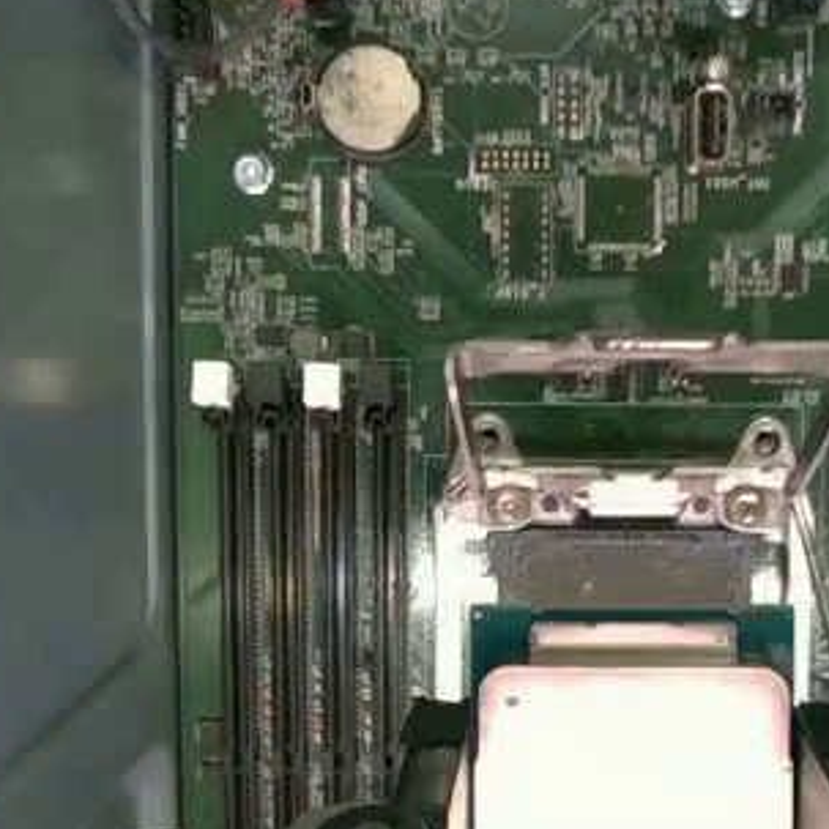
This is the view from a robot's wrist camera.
The physical width of the round coin battery at <362, 99> comes out to 21 mm.
Comparing the cpu at <636, 811> and the round coin battery at <362, 99>, the smaller distance from the camera belongs to the cpu.
The distance of the round coin battery at <362, 99> from the cpu at <636, 811> is about 136 mm.
